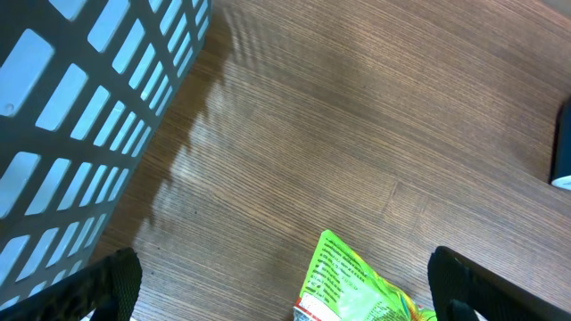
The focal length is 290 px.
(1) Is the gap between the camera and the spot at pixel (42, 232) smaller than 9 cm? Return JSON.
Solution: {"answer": false}
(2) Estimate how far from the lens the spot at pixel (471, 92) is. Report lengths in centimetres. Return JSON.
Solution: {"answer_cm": 32.0}
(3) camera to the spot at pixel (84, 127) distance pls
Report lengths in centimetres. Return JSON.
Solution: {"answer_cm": 13.5}
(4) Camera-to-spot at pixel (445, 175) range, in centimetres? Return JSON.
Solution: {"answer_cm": 30.3}
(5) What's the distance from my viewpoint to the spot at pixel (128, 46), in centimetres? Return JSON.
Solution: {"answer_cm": 14.0}
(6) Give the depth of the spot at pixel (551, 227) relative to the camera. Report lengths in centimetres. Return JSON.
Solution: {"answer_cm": 30.9}
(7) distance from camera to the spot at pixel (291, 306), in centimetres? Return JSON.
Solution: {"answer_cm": 26.9}
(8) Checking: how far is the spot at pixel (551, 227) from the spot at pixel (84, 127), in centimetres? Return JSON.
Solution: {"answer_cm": 42.8}
